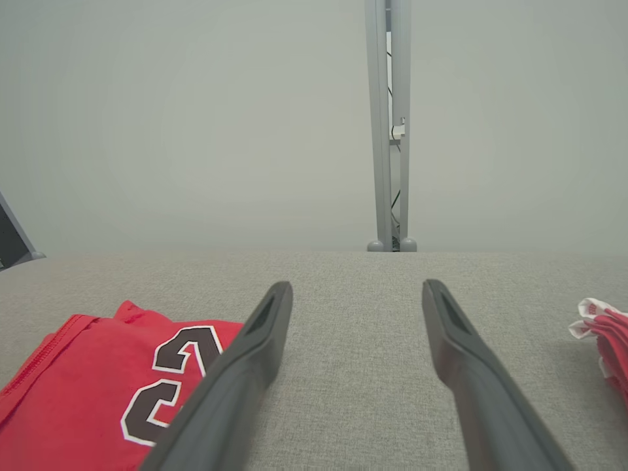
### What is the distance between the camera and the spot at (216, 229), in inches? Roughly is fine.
33 in.

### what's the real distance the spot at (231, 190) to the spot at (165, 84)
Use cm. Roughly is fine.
24 cm.

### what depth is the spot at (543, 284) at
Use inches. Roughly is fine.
13 in.

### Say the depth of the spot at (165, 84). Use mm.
719 mm.

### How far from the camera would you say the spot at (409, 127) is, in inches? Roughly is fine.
25 in.

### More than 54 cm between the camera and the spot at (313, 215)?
Yes.

